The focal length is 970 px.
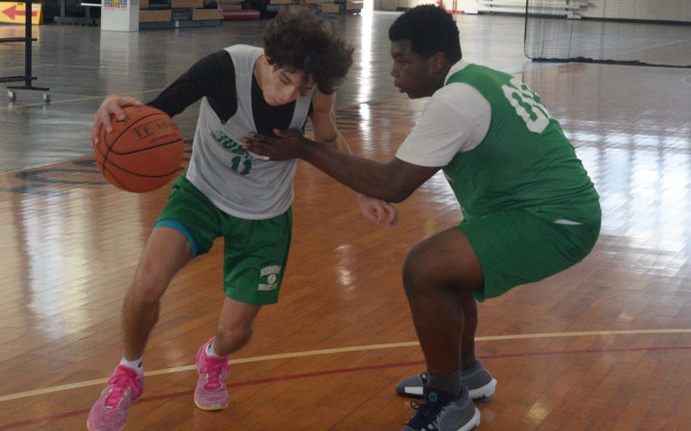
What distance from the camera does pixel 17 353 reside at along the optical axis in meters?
3.91

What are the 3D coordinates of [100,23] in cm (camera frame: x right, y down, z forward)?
(-600, -469, 2369)

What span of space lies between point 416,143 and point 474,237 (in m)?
0.36

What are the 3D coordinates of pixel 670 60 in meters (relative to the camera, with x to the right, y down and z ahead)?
(7.14, -3.41, 21.27)

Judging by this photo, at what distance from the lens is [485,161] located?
3152 mm

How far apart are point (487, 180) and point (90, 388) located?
1.65 metres

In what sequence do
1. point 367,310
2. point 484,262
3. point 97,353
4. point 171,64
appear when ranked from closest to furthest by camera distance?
point 484,262 < point 97,353 < point 367,310 < point 171,64

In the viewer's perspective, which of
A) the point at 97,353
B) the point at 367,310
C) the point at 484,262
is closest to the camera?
the point at 484,262

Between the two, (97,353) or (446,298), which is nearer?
(446,298)

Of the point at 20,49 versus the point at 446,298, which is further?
the point at 20,49

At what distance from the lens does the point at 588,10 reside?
32.5m

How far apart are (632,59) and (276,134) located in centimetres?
1945

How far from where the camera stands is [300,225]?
6.40m

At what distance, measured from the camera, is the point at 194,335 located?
422 centimetres

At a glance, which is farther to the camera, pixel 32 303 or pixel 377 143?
pixel 377 143

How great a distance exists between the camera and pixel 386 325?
4473 millimetres

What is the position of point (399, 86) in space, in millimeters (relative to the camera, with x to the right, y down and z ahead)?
(186, -443, 3309)

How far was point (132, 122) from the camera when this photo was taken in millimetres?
3127

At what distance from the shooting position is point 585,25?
3014cm

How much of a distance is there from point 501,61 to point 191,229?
1701 centimetres

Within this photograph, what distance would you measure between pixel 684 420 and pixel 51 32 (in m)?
20.5

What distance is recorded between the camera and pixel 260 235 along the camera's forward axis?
337 cm

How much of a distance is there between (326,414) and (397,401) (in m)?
0.31
